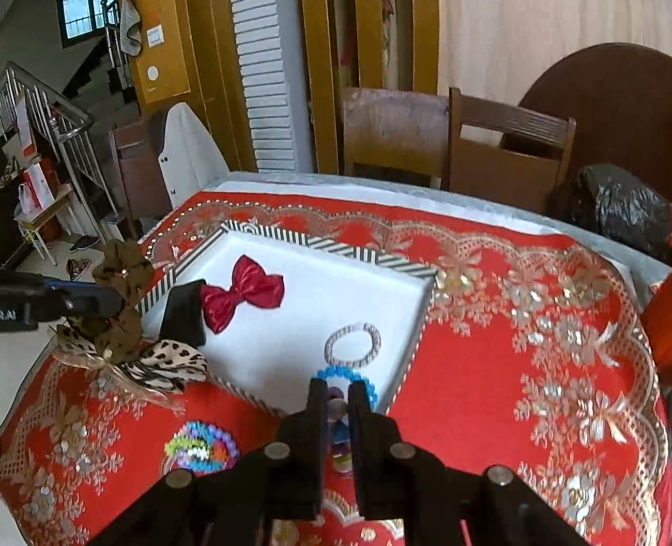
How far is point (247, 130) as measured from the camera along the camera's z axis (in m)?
1.156

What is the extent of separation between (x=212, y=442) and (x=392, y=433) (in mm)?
239

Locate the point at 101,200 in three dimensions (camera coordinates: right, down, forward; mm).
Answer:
(-1803, -620, 1922)

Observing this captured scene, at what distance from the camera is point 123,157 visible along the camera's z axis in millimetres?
983

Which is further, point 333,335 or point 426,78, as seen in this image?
point 426,78

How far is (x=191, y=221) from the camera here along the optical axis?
0.563 meters

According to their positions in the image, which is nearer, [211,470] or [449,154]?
[211,470]

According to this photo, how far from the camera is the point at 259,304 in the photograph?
14.89 inches

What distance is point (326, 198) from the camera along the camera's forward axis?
0.584 metres

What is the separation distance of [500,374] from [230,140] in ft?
4.066

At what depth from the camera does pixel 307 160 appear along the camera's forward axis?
51.48 inches

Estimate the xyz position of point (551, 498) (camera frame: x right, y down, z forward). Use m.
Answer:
(0.206, 0.203, 0.187)

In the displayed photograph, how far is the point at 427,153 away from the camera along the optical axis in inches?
36.52

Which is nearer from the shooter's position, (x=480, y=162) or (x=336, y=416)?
(x=336, y=416)

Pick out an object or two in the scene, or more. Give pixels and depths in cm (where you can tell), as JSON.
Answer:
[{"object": "colourful bead bracelet", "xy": [202, 445]}, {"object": "leopard-print scrunchie", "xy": [166, 362], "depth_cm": 19.3}, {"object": "beads", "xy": [339, 437]}, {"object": "red patterned cloth", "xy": [528, 367], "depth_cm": 29.9}]

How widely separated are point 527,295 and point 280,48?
1061 mm

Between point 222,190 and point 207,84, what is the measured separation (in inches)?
26.50

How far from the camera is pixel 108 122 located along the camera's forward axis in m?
2.384
